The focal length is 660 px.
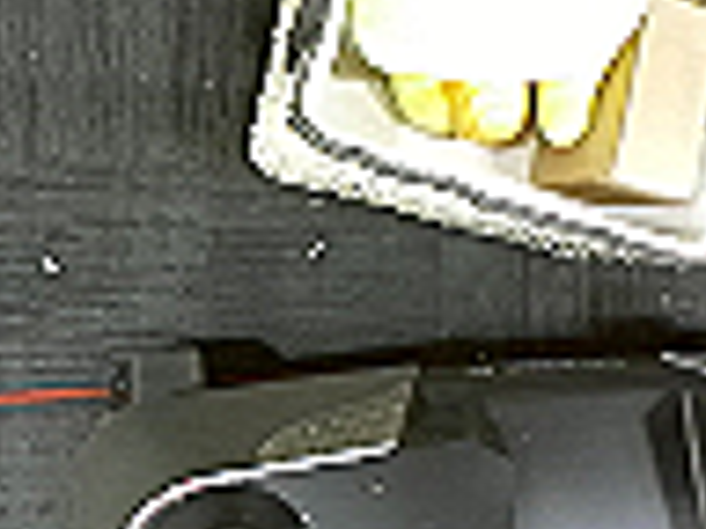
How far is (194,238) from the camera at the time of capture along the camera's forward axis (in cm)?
59.2

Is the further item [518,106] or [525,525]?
[518,106]

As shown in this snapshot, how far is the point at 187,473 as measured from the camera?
343 mm

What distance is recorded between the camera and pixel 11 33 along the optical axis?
1.771 ft

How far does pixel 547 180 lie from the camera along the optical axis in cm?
62.4

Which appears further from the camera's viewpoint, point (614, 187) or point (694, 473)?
point (614, 187)

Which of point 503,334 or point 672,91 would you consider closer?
point 672,91

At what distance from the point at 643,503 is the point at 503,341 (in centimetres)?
25.1

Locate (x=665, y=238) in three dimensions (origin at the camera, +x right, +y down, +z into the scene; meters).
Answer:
(0.261, -0.022, 0.535)

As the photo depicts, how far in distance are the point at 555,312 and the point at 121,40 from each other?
0.502 m

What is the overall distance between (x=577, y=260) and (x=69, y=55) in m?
0.533

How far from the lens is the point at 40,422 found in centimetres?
55.9

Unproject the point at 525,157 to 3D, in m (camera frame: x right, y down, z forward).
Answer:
(0.173, -0.106, 0.650)

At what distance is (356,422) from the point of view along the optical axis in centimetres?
40.7

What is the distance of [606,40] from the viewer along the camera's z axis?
494mm

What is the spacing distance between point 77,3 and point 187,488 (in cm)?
41.6

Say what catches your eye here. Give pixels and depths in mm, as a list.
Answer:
- small woven basket (503,91): 556 mm
- dark carpet floor (11,290): 548 mm

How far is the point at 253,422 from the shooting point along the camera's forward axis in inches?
16.17
